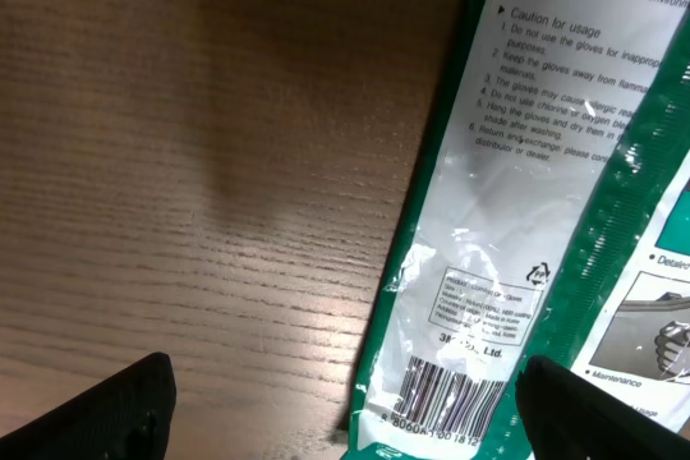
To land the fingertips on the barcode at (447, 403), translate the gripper 0.04 m right, 0.05 m down and 0.04 m forward.
